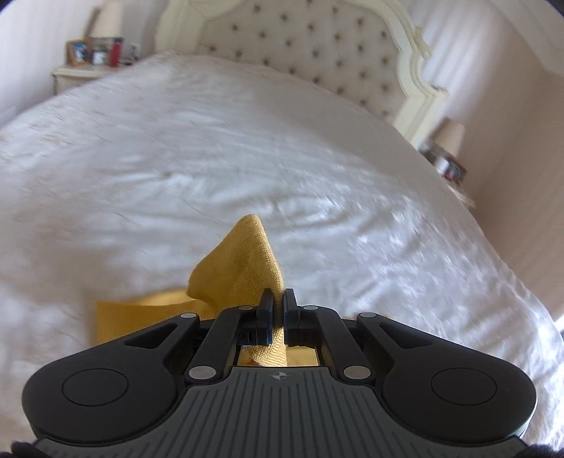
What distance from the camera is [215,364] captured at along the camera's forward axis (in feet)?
0.208

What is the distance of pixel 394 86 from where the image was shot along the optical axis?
130.9 centimetres

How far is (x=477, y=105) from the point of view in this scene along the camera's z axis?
134.5 cm

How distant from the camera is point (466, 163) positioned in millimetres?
1654

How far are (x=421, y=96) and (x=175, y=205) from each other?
66.15 inches

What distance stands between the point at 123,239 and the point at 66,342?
16.9 cm

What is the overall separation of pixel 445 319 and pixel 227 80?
1.157 m

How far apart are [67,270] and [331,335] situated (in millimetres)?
337

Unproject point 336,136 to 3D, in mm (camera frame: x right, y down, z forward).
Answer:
(231, -405, 994)

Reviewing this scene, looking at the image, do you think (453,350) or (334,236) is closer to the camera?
(453,350)

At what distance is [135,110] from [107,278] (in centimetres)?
54.1

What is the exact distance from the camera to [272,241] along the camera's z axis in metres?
0.435

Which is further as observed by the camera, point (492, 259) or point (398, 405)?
point (492, 259)

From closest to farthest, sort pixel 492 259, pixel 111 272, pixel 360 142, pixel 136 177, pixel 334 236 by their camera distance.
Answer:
pixel 111 272 < pixel 136 177 < pixel 334 236 < pixel 492 259 < pixel 360 142

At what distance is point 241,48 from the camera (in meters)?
1.164

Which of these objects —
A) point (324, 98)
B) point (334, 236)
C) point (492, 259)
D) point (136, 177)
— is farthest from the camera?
point (324, 98)

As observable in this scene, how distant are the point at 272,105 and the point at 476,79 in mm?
1570

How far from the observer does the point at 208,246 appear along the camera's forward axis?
37.6cm

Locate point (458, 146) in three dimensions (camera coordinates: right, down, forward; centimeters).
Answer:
(125.5, -63.0, 145.4)

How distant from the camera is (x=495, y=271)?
682mm

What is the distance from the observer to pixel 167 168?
0.467m

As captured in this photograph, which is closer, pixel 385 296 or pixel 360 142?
pixel 385 296

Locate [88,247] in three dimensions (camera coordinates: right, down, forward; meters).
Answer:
(-0.261, 0.016, 0.290)
